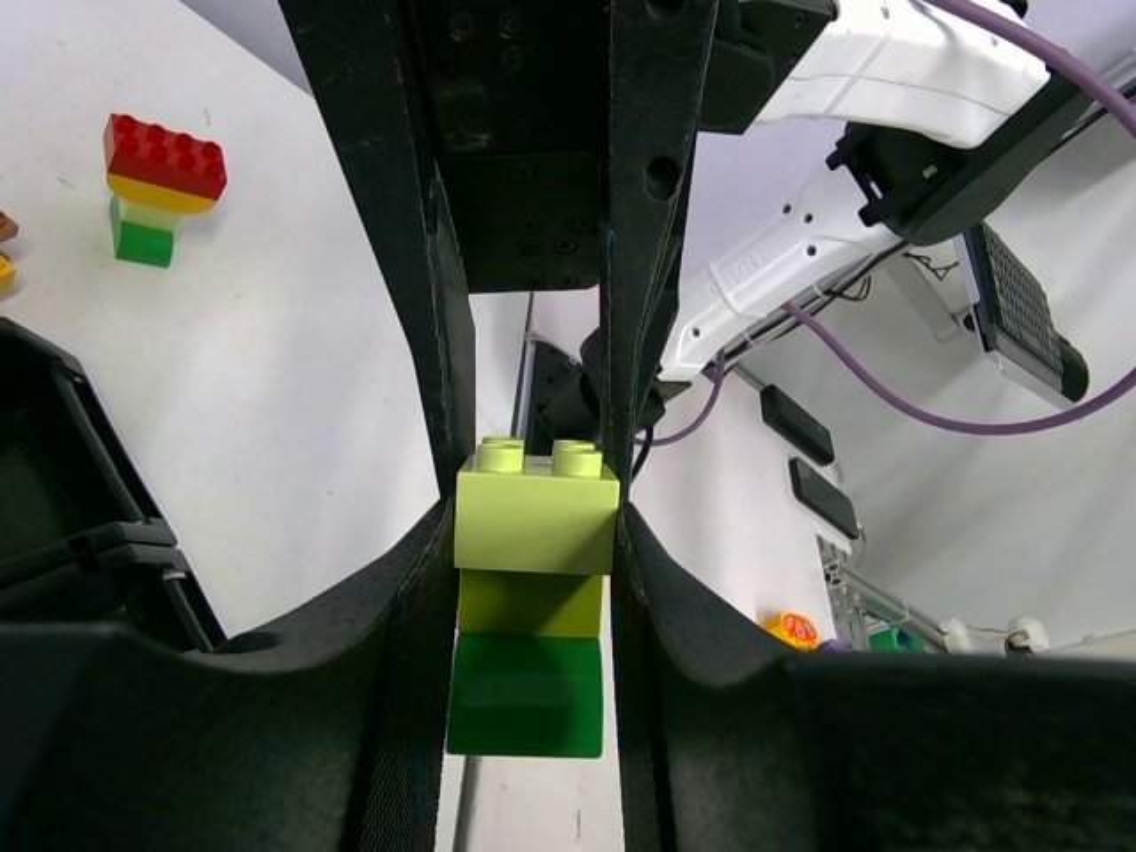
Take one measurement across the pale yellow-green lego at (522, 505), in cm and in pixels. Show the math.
True size ≈ 3.1 cm
Edges: (456, 502), (616, 510)
Size in pixels = √((616 - 456)² + (510 - 502)²) = 160 px
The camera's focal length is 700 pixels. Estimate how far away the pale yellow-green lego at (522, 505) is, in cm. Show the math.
Distance = focal length · true size / size in pixels = 700 · 3.1 / 160 = 13.6 cm
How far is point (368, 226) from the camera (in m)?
0.148
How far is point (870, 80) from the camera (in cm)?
33.3
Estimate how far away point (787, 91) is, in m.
0.314
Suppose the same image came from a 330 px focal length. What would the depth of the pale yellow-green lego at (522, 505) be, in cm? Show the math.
Distance = focal length · true size / size in pixels = 330 · 3.1 / 160 = 6.4 cm
